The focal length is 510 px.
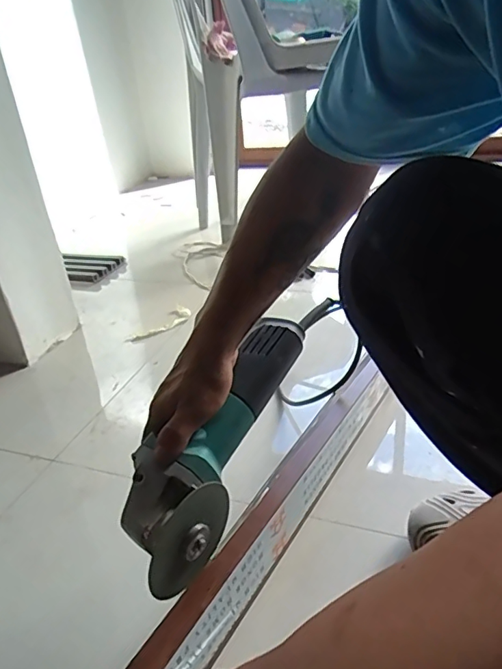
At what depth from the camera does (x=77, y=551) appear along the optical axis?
0.572 m

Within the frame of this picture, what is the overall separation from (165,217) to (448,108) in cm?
162.9

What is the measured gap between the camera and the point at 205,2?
1272 millimetres

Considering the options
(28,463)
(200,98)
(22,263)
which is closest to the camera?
(28,463)

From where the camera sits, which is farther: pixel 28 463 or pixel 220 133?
pixel 220 133

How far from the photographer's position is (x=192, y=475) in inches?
16.50

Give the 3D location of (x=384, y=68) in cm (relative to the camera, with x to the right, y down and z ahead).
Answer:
(8.6, -17.3, 32.7)

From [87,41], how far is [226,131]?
1219 millimetres

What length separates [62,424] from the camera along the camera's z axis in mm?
763

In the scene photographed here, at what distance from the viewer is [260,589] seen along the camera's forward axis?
501mm

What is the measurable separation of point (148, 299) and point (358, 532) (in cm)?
75.0

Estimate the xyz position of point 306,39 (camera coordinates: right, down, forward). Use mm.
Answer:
(144, -764, 1307)

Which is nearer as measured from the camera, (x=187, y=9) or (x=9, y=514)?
(x=9, y=514)

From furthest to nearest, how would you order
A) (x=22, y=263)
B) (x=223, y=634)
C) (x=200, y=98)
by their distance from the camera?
1. (x=200, y=98)
2. (x=22, y=263)
3. (x=223, y=634)

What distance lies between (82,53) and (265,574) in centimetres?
224.2

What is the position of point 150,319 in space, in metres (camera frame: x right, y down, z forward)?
(-0.211, -0.032, 1.059)

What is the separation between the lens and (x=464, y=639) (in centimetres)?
14.0

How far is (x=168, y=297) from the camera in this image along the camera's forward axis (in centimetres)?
114.0

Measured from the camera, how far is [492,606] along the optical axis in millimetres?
138

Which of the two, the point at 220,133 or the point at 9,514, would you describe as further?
the point at 220,133

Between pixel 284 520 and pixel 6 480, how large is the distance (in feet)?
1.270

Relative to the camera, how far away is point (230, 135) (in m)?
1.374

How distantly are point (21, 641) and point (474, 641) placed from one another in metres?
0.505
